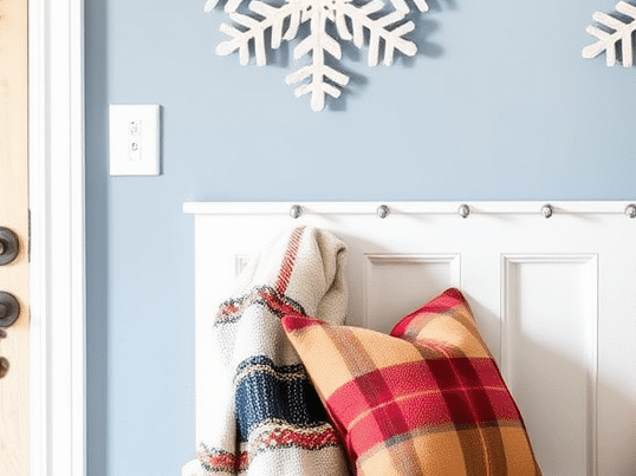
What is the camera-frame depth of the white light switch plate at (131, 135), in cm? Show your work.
Opposite edges: (134, 104), (134, 175)
True span across the view ≈ 13.5 cm
Apparent span = 175 - 104 = 71 px
Focal length ≈ 1590 px
Distance from the camera = focal length · true span / apparent span = 1590 · 13.5 / 71 = 302.3 cm
